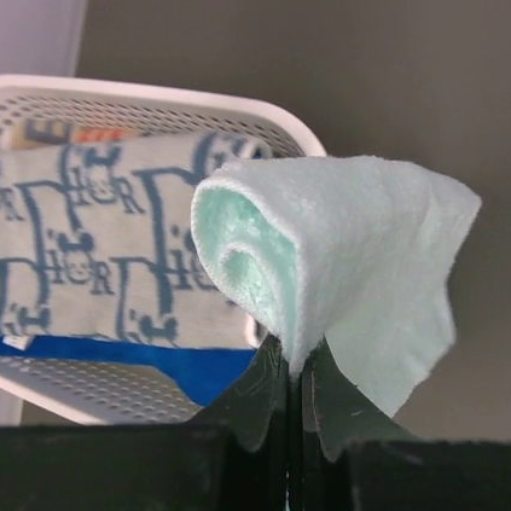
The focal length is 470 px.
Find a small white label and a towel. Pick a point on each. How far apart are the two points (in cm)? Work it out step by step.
Small white label: at (19, 342), depth ≈ 36.7 cm
Towel: at (76, 248), depth ≈ 32.4 cm
Offset in the image plane ≈ 9.6 cm
Depth offset = 36.7 - 32.4 = 4.3 cm
Distance = sqrt(offset in the image plane^2 + depth offset^2) = sqrt(9.6^2 + 4.3^2) = 10.5 cm
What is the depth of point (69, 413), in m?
0.339
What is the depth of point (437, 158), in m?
0.341
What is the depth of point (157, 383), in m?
0.379
